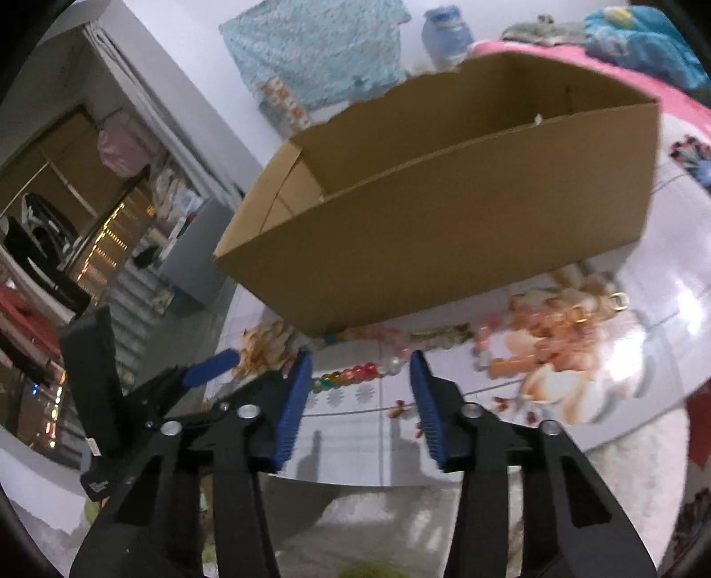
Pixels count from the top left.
(1) Looking at this photo, is the surface at (188, 230) farther from the camera than the surface at (208, 457)? (yes/no)
Solution: Yes
(2) I want the one farther from the camera, the surface at (170, 309) or the surface at (519, 181).
Solution: surface at (170, 309)
(3) Say the depth of the surface at (157, 239). Report lengths in m.
Solution: 1.40
(4) Distance from the surface at (437, 295) to the surface at (157, 239) (m)?
Solution: 1.88
(5) Going by depth from the camera, is the surface at (437, 295) the nearer one relative to the surface at (159, 192)? (yes/no)
Solution: Yes
